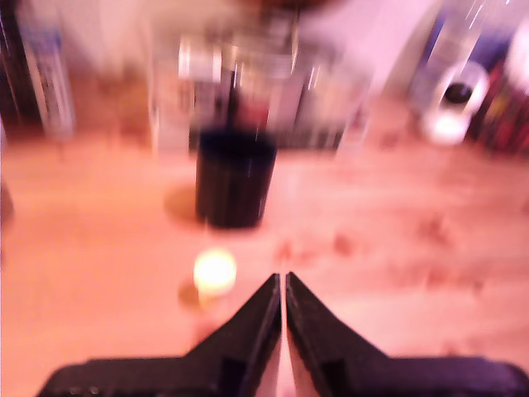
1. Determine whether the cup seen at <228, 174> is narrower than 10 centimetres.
Yes
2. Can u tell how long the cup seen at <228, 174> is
Around 10.9 centimetres
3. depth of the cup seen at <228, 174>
Around 35.8 centimetres
